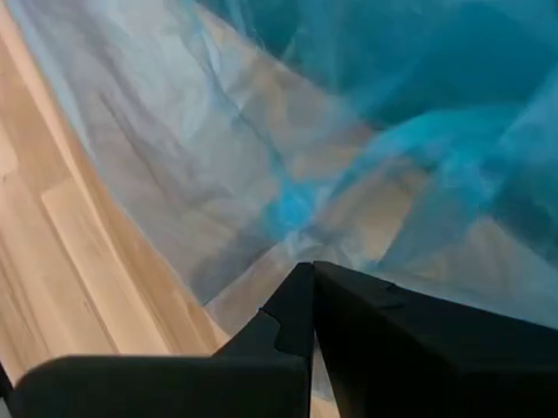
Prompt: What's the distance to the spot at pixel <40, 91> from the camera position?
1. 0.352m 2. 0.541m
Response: 1

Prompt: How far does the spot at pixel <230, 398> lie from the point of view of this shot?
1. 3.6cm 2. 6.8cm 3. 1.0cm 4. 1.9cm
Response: 1

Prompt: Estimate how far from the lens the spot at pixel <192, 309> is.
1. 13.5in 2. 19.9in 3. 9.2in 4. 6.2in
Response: 1

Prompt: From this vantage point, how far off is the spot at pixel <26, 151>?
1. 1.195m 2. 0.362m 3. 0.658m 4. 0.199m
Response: 2

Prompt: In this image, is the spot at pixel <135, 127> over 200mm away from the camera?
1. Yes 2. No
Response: 1

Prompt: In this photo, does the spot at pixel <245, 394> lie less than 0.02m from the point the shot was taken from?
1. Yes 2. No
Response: 2

